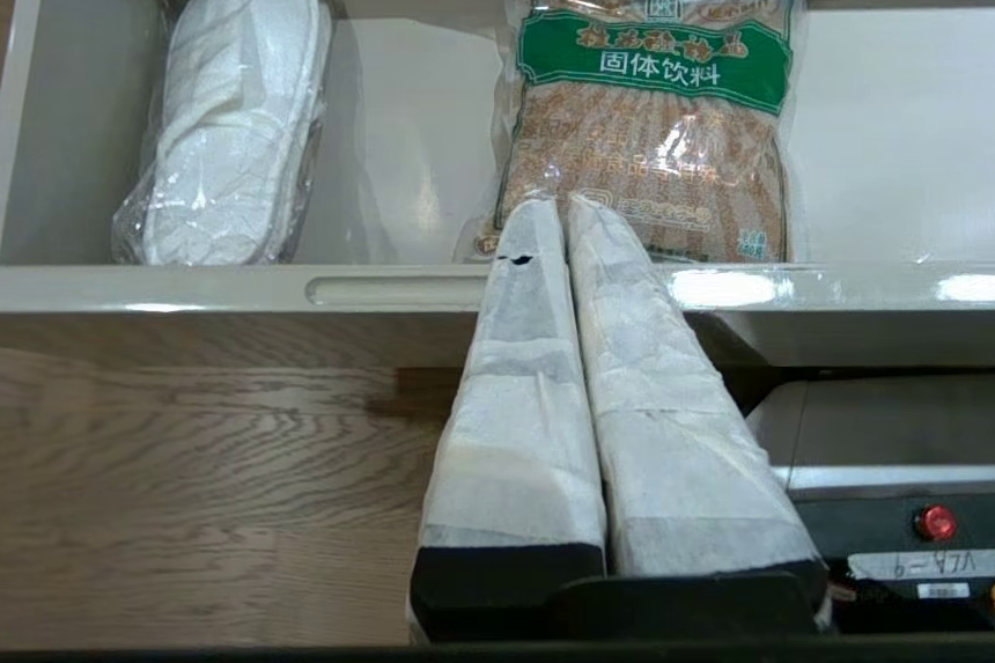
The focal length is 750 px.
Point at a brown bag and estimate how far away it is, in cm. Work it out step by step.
Position in the image: (650, 102)
Edges: (502, 53), (791, 89)
Size in the image = sqrt((791 - 502)^2 + (89 - 53)^2) = 291 px
Actual size ≈ 21.1 cm
Depth = focal length * actual size / size in the image = 750 * 21.1 / 291 = 54.4 cm
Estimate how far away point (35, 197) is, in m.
0.427
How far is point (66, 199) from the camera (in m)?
0.451
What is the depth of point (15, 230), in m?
0.411
